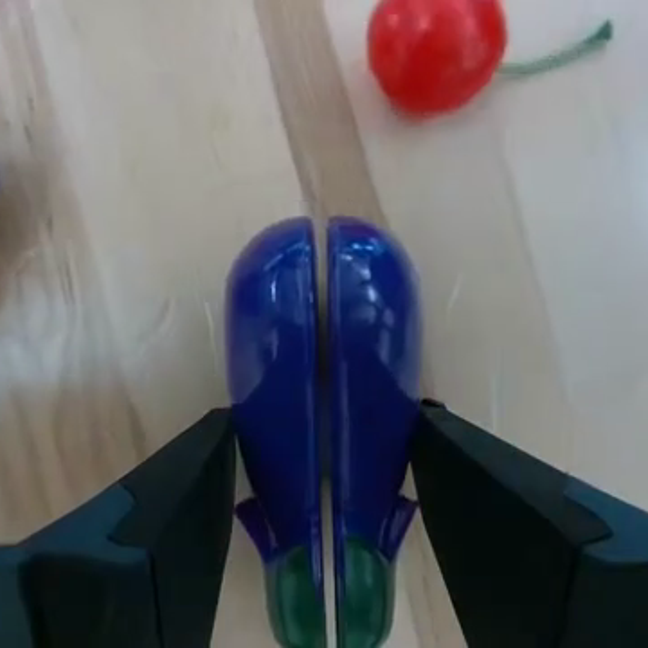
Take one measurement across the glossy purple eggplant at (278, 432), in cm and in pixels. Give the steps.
True size ≈ 1.3 cm
Opposite edges: (238, 434), (316, 432)
Size in the image = √((316 − 238)² + (434 − 432)²) = 78 px
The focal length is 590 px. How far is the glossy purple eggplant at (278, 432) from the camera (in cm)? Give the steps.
Depth = focal length × true size / size in the image = 590 × 1.3 / 78 = 9.8 cm
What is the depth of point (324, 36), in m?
0.120
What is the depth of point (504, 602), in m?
0.072
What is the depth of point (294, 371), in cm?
9.1
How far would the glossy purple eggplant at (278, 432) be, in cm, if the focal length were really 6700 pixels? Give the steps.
Depth = focal length × true size / size in the image = 6700 × 1.3 / 78 = 111.7 cm
